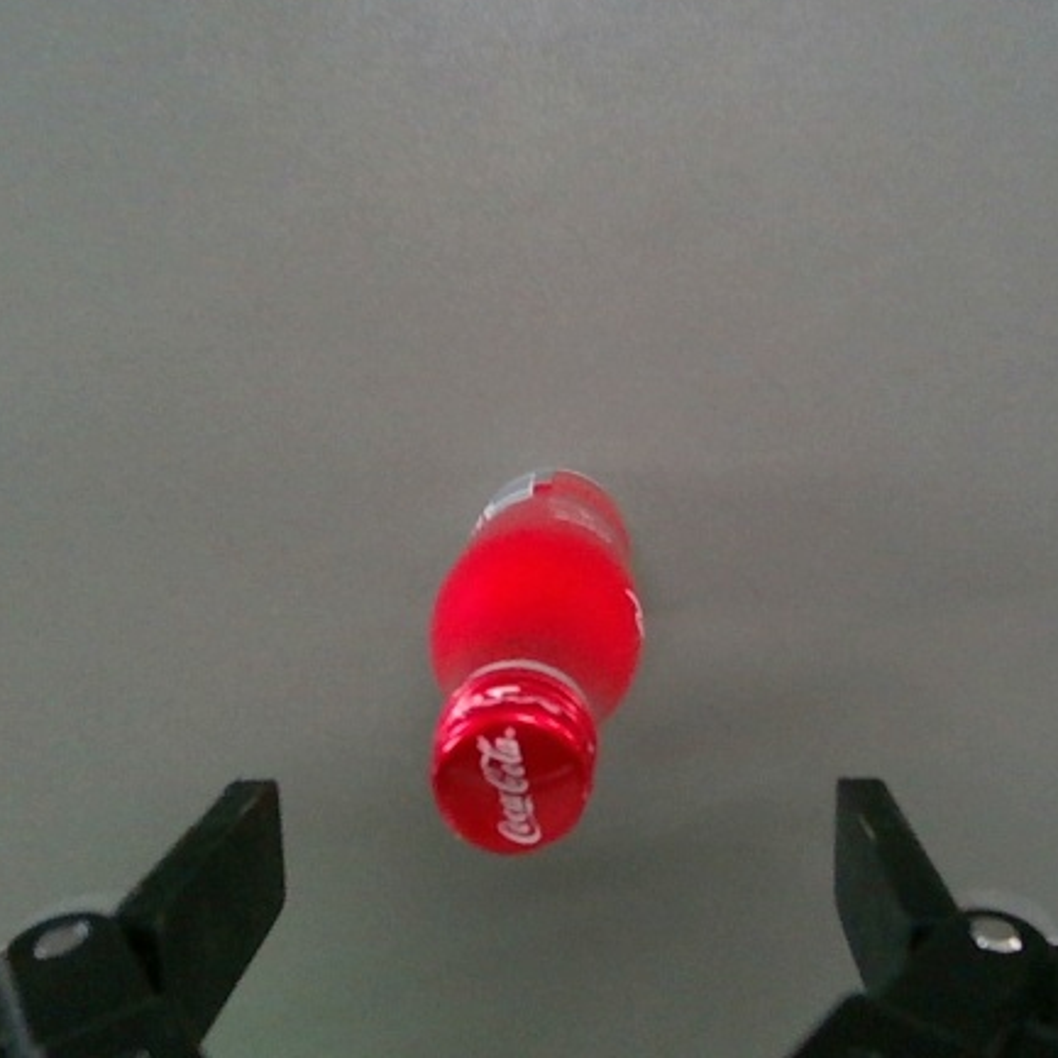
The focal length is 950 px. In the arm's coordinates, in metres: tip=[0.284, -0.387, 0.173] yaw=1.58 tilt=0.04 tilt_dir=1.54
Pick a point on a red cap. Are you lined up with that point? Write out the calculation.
Red cap: pixel (516, 729)
Going straight down, the gripper lands at: (548, 795)
Gap right in the image: about -0.005 m
Gap up in the image: about 0.015 m
Image right, in the arm's axes = (cos(yaw), sin(yaw)) = (cos(1.58), sin(1.58)) = (-0.009, 1.000)
Image up, in the arm's axes = (-sin(yaw), cos(yaw)) = (-1.000, -0.009)
Move = gap right * image right + gap up * image up = -0.005 * (-0.009, 1.000) + 0.015 * (-1.000, -0.009) = (-0.015, -0.005) m
Target = tip + move = (0.284, -0.387) + (-0.015, -0.005) = (0.269, -0.392) m
Length of the move = sqrt((-0.015)^2 + (-0.005)^2) = 0.016 m
Lined up (within 0.02 m)? 0.016 < 0.02, so yes
